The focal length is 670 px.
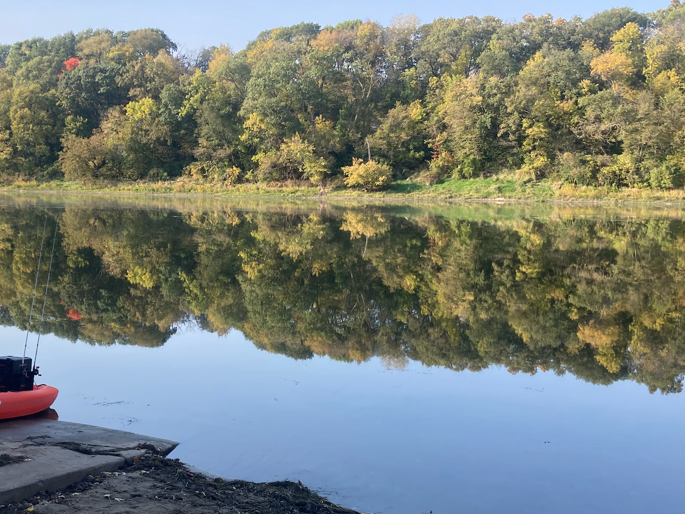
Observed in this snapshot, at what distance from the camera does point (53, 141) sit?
2529 inches

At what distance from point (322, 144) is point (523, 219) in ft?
79.1

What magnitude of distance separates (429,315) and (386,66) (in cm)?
5540

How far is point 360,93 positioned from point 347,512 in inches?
2358

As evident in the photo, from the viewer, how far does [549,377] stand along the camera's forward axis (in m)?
10.1

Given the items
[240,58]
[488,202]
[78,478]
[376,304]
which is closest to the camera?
[78,478]

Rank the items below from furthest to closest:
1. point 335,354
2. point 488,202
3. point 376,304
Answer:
1. point 488,202
2. point 376,304
3. point 335,354

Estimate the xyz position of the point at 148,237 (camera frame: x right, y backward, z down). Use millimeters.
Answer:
(-7545, -25576, -773)

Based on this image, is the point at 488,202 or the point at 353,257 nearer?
the point at 353,257

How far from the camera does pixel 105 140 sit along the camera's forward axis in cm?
5907

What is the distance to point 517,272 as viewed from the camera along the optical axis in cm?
1894

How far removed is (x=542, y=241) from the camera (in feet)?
86.2

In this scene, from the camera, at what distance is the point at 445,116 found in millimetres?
56192

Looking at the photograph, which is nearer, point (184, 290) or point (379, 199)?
point (184, 290)

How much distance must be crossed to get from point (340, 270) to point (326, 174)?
129 ft

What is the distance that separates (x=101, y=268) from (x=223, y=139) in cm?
4329

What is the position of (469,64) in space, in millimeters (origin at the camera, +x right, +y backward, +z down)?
(11452, -64607, -17541)

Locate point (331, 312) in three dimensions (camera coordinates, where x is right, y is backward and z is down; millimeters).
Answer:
(-256, -14023, 1156)

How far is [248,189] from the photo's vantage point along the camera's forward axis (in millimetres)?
58083

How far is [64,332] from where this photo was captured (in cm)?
1177

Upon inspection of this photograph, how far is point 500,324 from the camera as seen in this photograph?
43.3ft

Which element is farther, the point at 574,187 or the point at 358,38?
the point at 358,38

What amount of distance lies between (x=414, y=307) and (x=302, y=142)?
43.1 m
